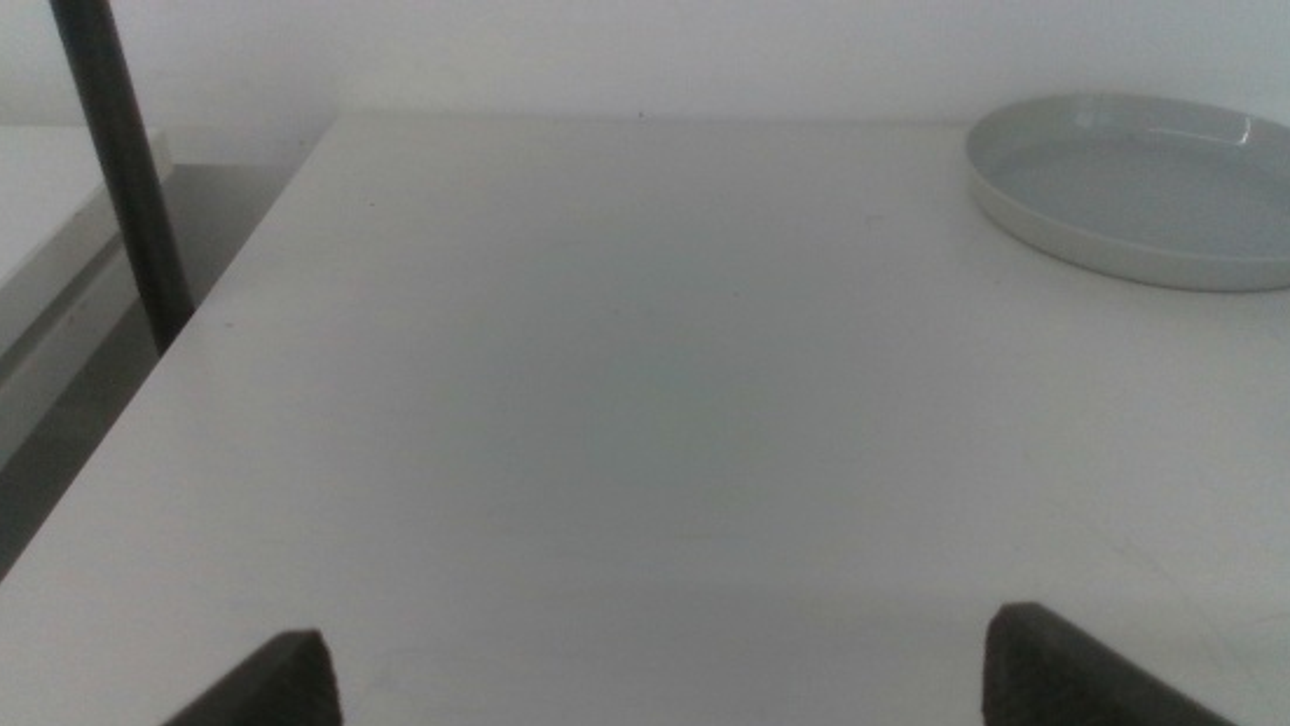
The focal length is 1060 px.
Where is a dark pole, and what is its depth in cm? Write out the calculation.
Location: (122, 162)
Opposite edges: (103, 178), (156, 162)
Span in pixels = √((156 − 103)² + (178 − 162)²) = 55 px
Real span ≈ 2.0 cm
Depth = focal length × real span ÷ span in pixels = 1060 × 2.0 ÷ 55 = 38.5 cm
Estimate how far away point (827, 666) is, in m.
0.284
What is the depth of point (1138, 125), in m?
0.573
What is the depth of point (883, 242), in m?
0.487
